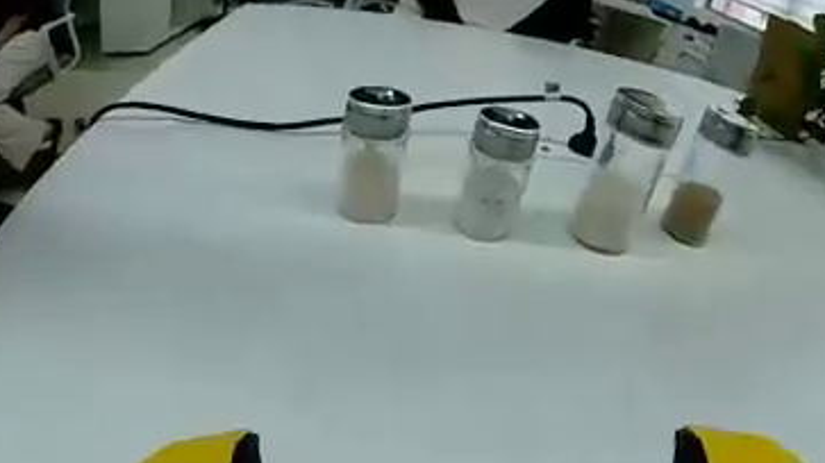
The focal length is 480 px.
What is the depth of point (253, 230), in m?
0.302
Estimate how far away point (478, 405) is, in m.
0.231
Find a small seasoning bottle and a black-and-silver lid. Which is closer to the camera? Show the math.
Small seasoning bottle: pixel (726, 139), depth ≈ 35.3 cm
Black-and-silver lid: pixel (378, 112), depth ≈ 28.8 cm
Compare the depths: 28.8 < 35.3
Answer: black-and-silver lid
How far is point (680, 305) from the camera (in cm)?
33.1
